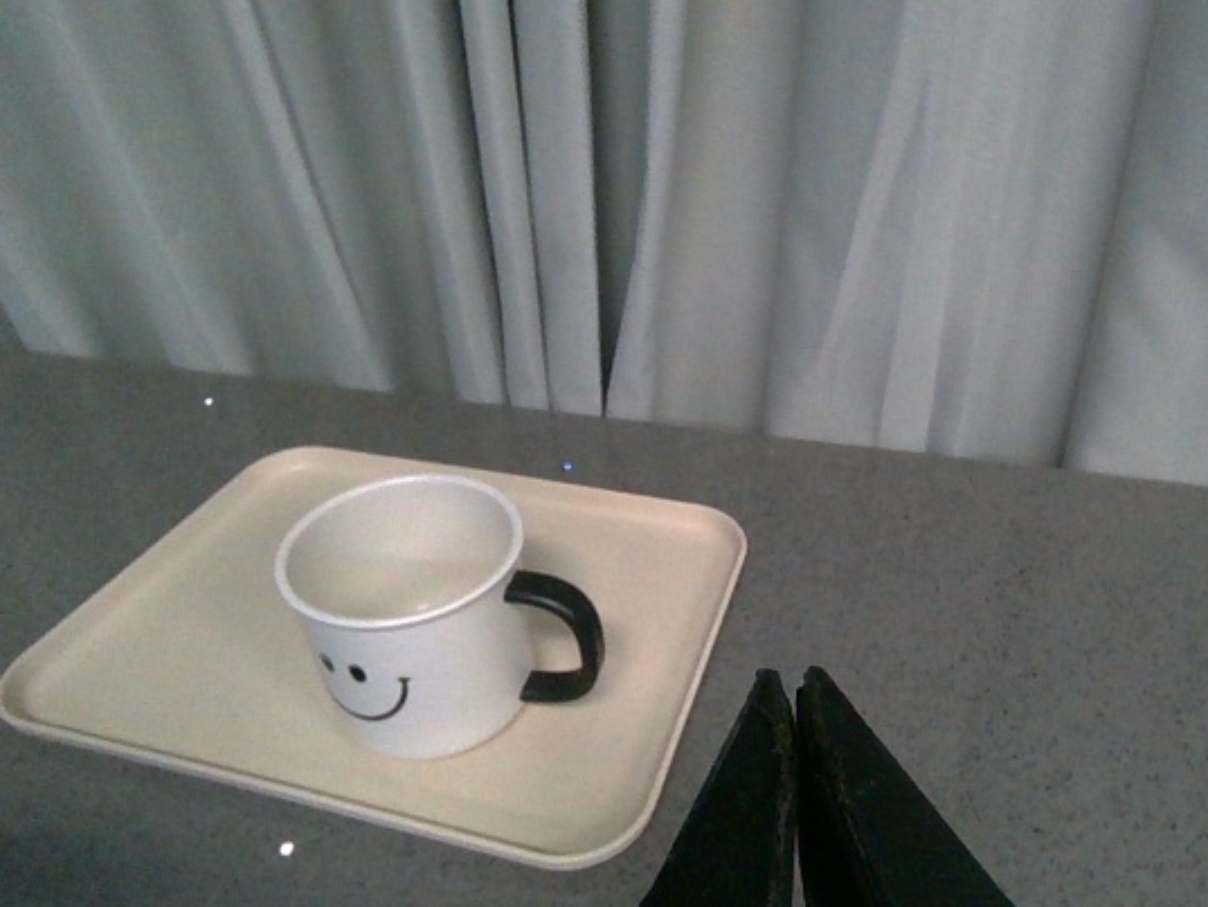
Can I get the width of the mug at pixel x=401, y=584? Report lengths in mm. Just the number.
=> 85
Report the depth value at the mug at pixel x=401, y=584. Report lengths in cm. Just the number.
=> 39.8
